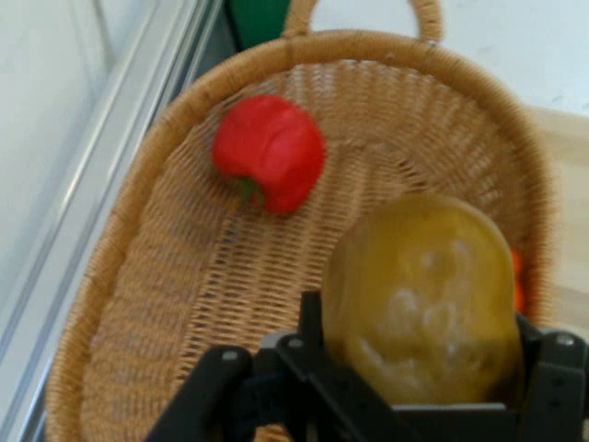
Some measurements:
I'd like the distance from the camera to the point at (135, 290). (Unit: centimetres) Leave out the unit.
37

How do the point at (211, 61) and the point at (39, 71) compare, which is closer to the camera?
point at (39, 71)

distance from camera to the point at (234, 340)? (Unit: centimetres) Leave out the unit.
37

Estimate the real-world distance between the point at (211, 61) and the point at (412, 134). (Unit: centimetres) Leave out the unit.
31

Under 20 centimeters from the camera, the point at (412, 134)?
nope

